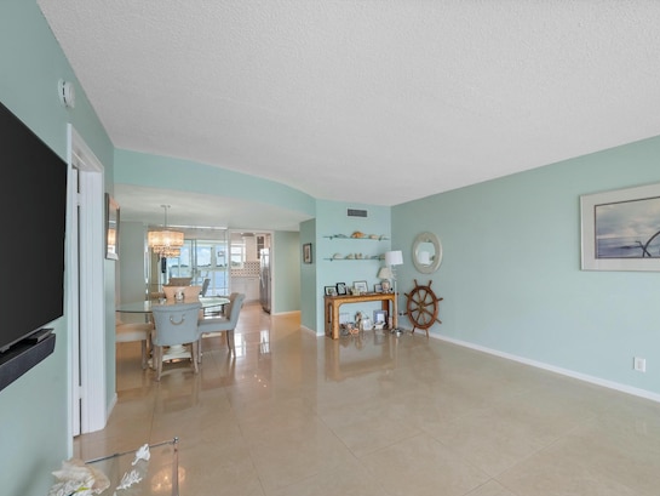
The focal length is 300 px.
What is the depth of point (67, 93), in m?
1.624
